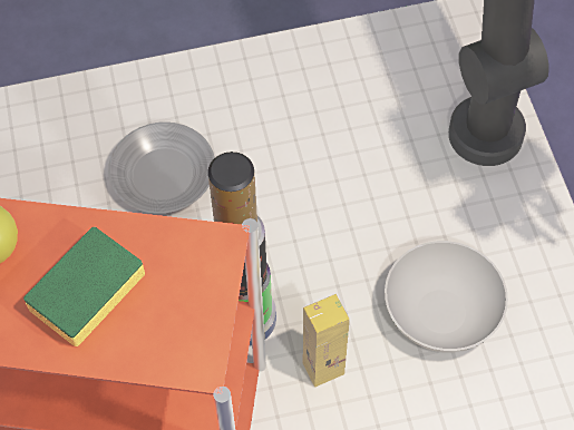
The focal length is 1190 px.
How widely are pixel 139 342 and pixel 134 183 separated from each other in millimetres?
595

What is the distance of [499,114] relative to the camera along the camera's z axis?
5.671 ft

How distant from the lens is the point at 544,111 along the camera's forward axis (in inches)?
106.76

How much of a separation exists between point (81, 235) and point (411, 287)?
57.3 centimetres

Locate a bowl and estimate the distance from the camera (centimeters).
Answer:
(446,296), 170.0 centimeters

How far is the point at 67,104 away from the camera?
1.875 meters

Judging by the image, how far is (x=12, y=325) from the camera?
1.246 m

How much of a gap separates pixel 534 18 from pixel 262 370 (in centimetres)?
150.9

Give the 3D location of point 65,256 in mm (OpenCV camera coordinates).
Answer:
(-236, 44, 1252)

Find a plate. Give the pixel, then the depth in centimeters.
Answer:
(161, 167), 181.0 centimeters

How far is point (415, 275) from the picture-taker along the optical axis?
1700 millimetres

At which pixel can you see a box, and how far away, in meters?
(324, 340), 1.509 meters

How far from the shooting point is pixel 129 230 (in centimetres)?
130.2

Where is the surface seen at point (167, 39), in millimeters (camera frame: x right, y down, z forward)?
(-285, -420, 2825)

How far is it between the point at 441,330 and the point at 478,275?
0.307 feet

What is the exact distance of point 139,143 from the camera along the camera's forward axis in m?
1.822

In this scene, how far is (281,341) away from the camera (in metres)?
1.672

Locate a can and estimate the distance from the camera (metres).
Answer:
(232, 188), 1.331 metres
